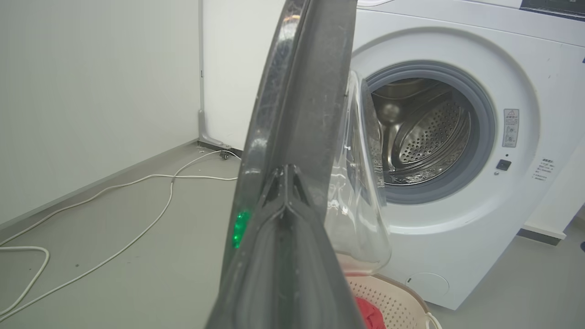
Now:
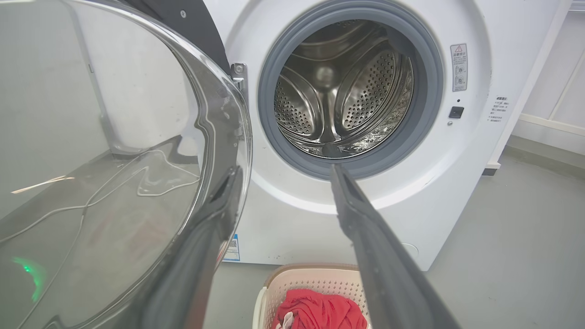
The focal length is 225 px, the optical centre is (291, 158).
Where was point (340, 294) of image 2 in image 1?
[366, 301]
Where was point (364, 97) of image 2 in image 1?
[424, 136]
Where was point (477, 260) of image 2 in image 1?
[510, 319]
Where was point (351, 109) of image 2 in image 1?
[410, 145]
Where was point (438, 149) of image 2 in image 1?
[482, 194]
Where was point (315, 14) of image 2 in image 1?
[394, 70]
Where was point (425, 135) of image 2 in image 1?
[471, 179]
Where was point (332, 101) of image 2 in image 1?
[393, 135]
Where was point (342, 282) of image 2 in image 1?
[370, 290]
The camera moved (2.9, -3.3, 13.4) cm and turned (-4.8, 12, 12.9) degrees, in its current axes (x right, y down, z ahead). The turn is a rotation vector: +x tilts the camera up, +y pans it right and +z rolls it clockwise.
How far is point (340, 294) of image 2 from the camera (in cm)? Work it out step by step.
In image 1: (366, 301)
Lens distortion: small
Without the rotation = (366, 301) rotated by (4.8, -12, -12.9) degrees = (339, 256)
Parallax in y = 256 - 294 = -38 px
Pixels from centre = 256 - 158 = 98 px
Depth = (focal length * move down - pixels from centre * move ahead) / parallax = (225 * (-3.3) - 98 * 13.4) / (-38) = (-742.5 - 1313.2) / (-38) = -2055.7 / (-38) = 54.1 cm
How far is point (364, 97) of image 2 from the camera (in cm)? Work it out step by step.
In image 1: (424, 136)
Lens distortion: small
Without the rotation = (424, 136) rotated by (4.8, -12, -12.9) degrees = (359, 98)
Parallax in x = 359 - 364 = -5 px, too small to triangulate
Depth by eye ≈ 79.0 cm
